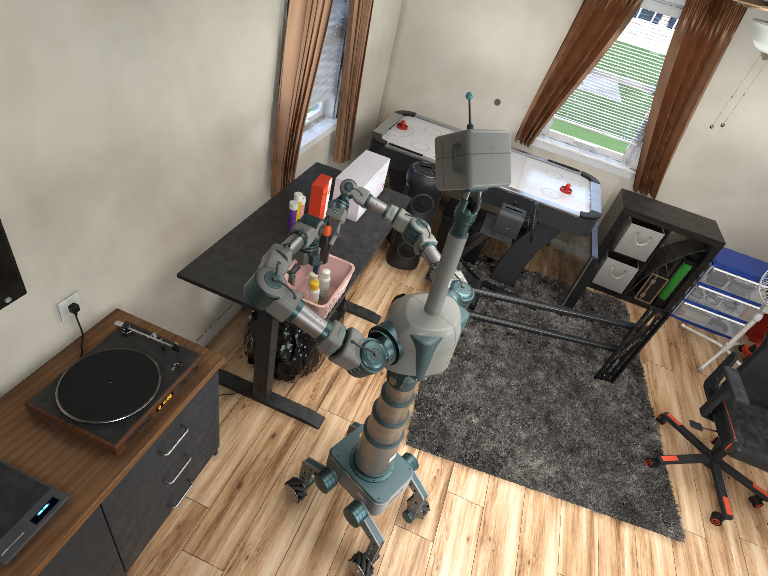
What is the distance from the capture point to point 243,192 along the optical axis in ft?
8.28

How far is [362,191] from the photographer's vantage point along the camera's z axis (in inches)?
72.45

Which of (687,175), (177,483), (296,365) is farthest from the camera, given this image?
(687,175)

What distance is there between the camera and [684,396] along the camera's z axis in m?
3.33

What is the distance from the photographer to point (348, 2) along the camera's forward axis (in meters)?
2.87

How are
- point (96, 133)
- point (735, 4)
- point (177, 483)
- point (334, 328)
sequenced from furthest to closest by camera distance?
point (735, 4)
point (177, 483)
point (96, 133)
point (334, 328)

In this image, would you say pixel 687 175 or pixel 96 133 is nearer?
pixel 96 133

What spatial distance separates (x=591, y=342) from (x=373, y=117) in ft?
8.68

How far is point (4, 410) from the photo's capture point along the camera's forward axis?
149.5cm

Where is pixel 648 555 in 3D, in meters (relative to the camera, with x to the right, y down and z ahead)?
(1.335, 1.350, 2.384)

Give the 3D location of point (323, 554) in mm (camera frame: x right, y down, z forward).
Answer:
(-265, 1165, 2065)

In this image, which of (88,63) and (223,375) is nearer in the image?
(88,63)

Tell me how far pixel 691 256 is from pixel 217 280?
11.925 ft

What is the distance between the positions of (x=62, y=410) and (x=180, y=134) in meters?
1.08

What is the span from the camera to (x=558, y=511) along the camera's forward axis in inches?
96.83

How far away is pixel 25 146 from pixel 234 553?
170.0 cm

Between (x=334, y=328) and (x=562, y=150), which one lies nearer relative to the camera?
(x=334, y=328)

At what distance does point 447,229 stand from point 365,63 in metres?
1.41

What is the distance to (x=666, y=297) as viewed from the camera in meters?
3.99

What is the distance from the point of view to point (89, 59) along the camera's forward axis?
136.7 cm

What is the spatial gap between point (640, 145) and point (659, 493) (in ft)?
8.53

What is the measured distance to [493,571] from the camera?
2.16 meters

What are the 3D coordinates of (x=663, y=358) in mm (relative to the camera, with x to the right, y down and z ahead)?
(2133, 538, 3603)
